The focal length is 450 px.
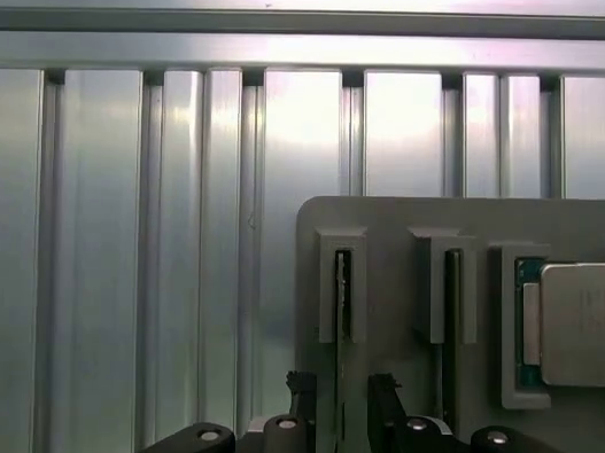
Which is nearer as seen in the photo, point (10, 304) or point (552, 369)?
point (552, 369)

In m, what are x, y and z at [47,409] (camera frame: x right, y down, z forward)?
(-0.101, 0.073, 0.183)

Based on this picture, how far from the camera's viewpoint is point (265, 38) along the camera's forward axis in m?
0.182

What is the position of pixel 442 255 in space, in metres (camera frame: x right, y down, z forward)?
(0.047, 0.010, 0.149)

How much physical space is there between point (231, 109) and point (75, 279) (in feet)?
0.303

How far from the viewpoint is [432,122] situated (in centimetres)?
17.9

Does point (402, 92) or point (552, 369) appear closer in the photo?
point (552, 369)

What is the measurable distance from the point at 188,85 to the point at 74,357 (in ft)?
0.388

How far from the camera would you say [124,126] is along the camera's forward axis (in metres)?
0.184

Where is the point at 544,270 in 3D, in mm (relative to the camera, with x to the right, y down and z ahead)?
(85, 15, 154)

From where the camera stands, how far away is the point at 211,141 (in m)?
0.183

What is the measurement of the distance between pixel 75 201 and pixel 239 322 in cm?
8.2

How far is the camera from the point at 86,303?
0.183 meters

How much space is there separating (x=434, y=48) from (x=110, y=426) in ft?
0.653

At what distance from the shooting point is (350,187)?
0.181 meters

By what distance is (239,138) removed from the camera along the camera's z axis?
183mm

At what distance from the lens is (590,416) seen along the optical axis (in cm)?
16.4

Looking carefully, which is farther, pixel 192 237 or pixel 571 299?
pixel 192 237

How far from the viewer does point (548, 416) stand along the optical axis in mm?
165

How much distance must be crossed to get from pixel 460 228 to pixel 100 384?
15.4cm
